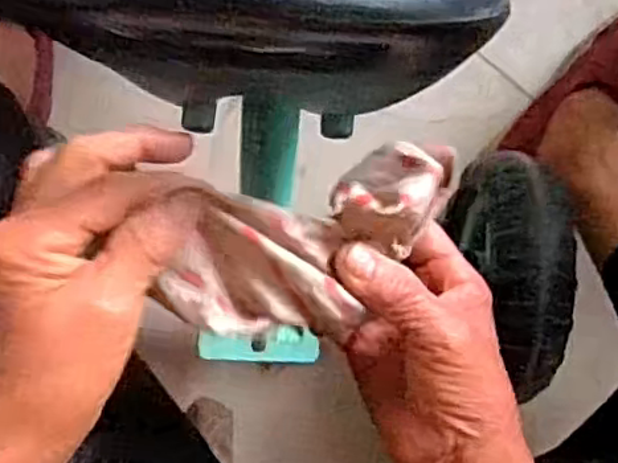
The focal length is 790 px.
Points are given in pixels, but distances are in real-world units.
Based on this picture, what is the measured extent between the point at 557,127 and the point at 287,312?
1.368 ft

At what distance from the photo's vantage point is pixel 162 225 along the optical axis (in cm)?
30.8

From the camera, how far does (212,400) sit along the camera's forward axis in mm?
706

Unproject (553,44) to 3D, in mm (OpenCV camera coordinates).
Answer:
(236, -179, 760)

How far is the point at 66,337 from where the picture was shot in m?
0.28

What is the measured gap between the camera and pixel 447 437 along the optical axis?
0.34 meters

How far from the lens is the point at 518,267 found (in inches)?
21.87

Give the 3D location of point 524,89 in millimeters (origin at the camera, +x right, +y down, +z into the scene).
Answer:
(207, -135, 755)

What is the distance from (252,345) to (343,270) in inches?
9.40

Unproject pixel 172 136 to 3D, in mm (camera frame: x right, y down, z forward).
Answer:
(-59, -41, 344)

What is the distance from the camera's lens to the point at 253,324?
344 mm

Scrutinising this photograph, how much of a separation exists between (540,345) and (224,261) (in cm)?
29.6

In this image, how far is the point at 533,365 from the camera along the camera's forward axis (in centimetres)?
55.0

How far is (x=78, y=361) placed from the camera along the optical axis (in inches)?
11.24

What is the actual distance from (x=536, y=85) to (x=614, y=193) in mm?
170

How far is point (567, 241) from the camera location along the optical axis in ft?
1.79

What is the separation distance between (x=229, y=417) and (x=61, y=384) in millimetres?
405
